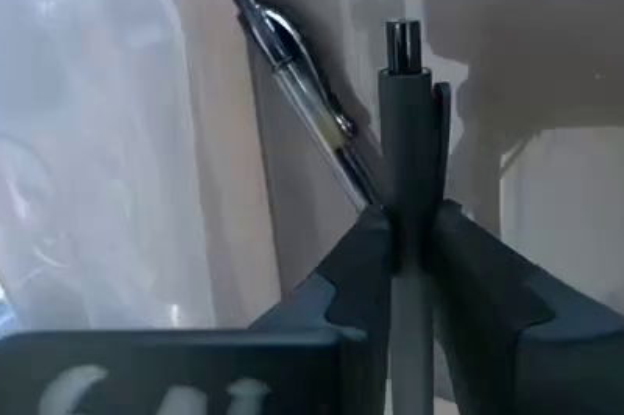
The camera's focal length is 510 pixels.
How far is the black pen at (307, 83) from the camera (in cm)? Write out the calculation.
Physical size: about 1.2 cm
Edges: (287, 97), (321, 75)
Size in the image = sqrt((321 - 287)^2 + (97 - 75)^2) = 40 px
Distance = focal length * physical size / size in the image = 510 * 1.2 / 40 = 15.3 cm
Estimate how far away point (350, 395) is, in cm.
4.4
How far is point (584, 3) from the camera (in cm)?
11.5
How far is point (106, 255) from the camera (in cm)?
24.9
